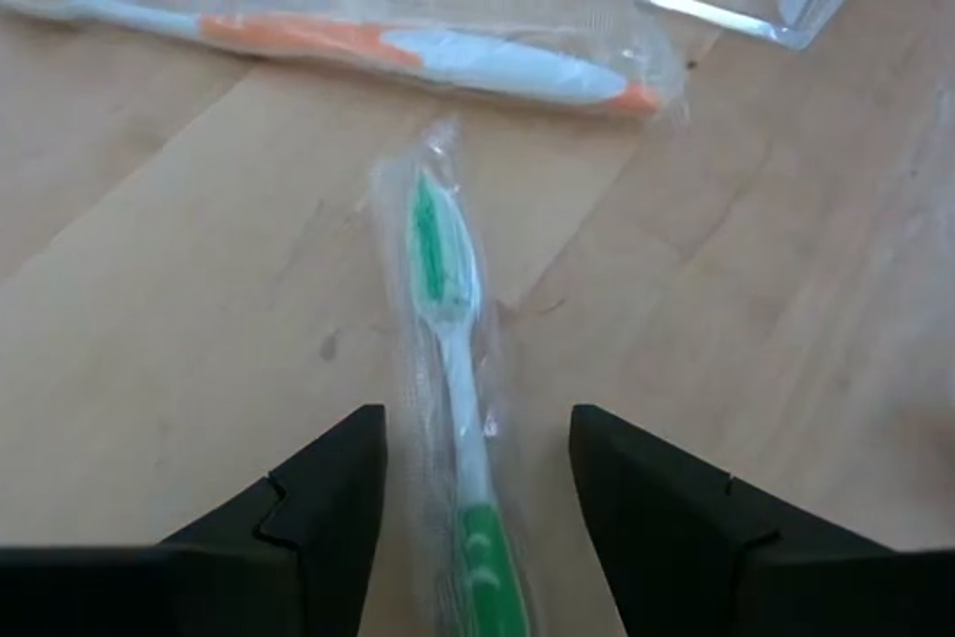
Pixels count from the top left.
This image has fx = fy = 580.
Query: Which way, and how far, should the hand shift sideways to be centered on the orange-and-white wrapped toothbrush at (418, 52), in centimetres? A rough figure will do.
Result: Just about 1 centimetre left.
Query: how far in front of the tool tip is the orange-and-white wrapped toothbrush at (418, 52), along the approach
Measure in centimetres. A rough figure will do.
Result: Roughly 5 centimetres.
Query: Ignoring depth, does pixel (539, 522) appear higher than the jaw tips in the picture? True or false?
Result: False.
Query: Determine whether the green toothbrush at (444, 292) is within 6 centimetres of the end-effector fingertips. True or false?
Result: true
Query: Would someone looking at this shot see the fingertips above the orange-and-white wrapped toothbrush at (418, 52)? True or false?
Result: False.
